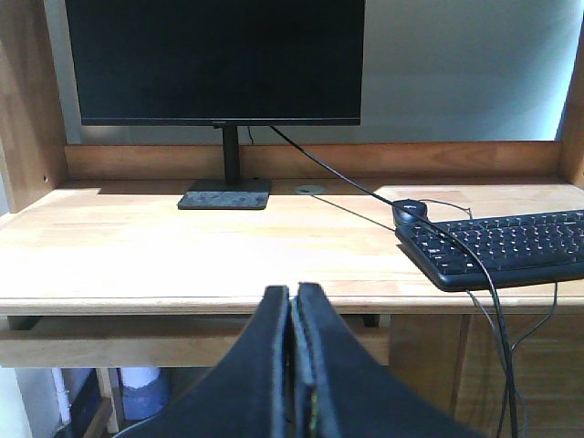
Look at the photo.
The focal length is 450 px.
can see the black keyboard: Yes
black monitor position in the image: column 214, row 59
front-most of the spot at pixel column 411, row 382, the spot at pixel column 196, row 190: The spot at pixel column 411, row 382
the spot at pixel column 365, row 394 z-depth: 0.07 m
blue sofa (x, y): Not found
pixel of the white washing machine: Not in the image
